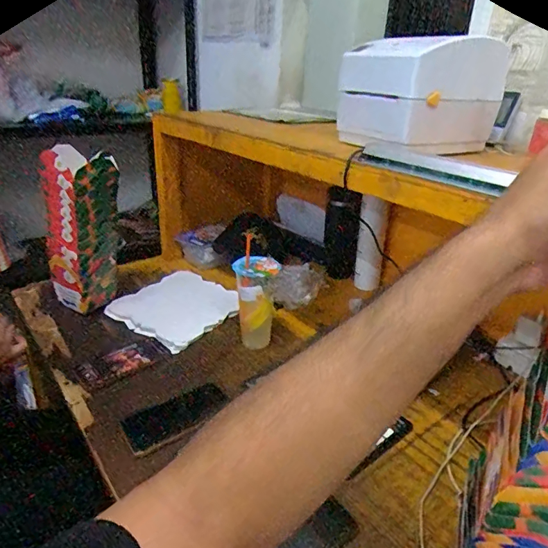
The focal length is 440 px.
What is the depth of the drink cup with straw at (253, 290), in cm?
87.5
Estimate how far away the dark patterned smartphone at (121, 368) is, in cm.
81.8
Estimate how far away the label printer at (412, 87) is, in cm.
72.0
